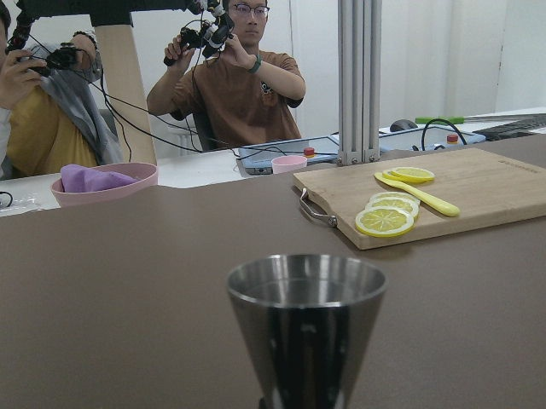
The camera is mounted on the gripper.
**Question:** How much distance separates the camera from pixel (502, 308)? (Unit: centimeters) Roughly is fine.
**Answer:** Pixel (502, 308) sits 30cm from the camera.

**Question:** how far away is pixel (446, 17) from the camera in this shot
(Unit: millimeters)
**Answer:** The range from the camera to pixel (446, 17) is 2417mm.

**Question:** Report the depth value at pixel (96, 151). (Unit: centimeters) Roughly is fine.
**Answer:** Along the camera's viewing axis, pixel (96, 151) is 150cm out.

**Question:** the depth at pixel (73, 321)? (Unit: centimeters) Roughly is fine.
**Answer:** The camera sees pixel (73, 321) at a depth of 33cm.

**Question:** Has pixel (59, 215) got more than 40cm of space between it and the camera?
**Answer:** Yes.

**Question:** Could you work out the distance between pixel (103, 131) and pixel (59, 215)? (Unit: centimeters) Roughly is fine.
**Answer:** Pixel (59, 215) lies at a distance from pixel (103, 131) of about 104cm.

